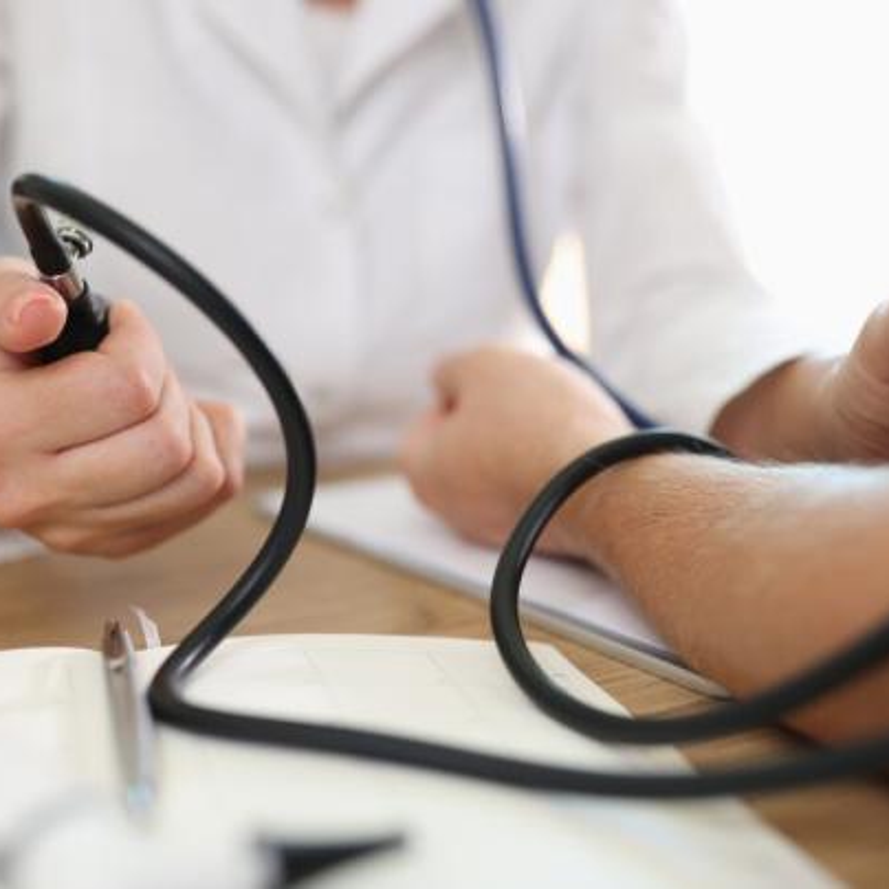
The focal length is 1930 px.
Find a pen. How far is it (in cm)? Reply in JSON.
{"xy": [128, 722], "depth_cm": 46.7}
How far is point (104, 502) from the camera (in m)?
0.615
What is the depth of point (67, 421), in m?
0.590
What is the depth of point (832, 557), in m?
0.442
